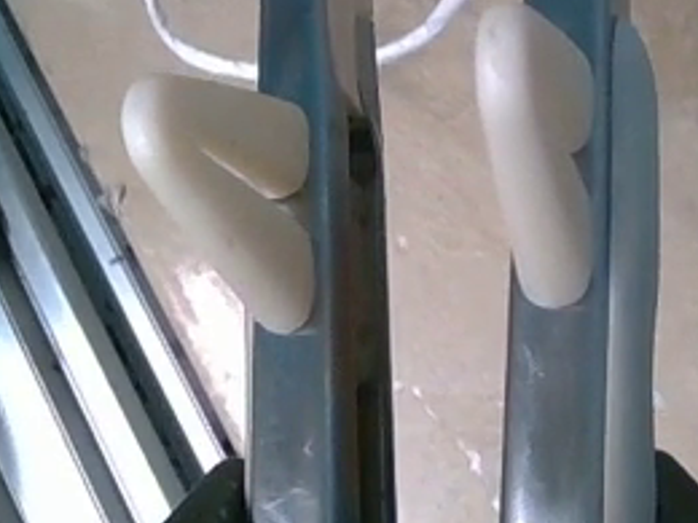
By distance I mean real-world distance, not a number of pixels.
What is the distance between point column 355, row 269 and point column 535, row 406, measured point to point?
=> 1.9 centimetres
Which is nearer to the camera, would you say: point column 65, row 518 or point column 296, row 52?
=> Point column 296, row 52
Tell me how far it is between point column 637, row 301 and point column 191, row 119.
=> 3.6 centimetres
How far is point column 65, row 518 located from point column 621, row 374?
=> 24.4 centimetres
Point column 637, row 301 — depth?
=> 7.9 centimetres
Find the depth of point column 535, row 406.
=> 7.9 centimetres
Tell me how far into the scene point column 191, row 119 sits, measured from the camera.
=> 7.9 centimetres
